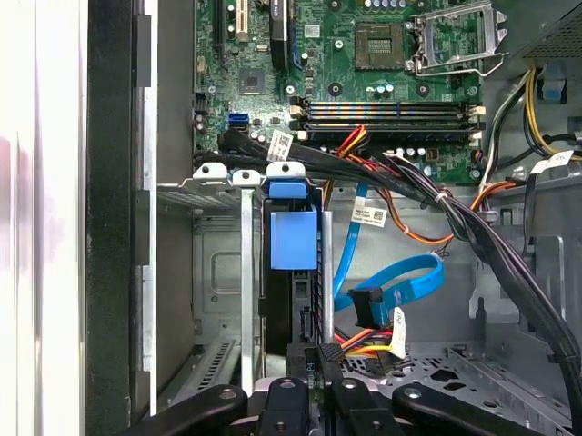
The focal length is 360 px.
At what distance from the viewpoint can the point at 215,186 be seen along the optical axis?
0.182 m

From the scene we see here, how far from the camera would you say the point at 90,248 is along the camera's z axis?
14.6 centimetres

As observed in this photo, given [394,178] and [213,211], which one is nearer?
[394,178]

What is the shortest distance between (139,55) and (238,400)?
141mm

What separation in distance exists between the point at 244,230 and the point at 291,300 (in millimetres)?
39

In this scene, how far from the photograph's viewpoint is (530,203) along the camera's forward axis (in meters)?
0.236

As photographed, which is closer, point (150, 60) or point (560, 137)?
point (150, 60)

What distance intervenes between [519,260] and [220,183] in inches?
7.25

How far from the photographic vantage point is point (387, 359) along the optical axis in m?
0.188

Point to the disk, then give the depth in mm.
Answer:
(295, 232), 165 mm

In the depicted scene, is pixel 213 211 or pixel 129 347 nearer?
pixel 129 347

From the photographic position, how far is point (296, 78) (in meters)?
0.309

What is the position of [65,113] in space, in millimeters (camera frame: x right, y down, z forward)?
(-203, -99, 325)

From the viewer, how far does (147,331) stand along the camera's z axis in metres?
0.152

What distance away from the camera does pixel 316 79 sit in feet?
1.014

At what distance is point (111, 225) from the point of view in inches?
5.76

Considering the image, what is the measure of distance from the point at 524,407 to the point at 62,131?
0.410 meters

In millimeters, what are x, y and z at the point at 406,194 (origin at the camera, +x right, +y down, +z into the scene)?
(83, -19, 252)
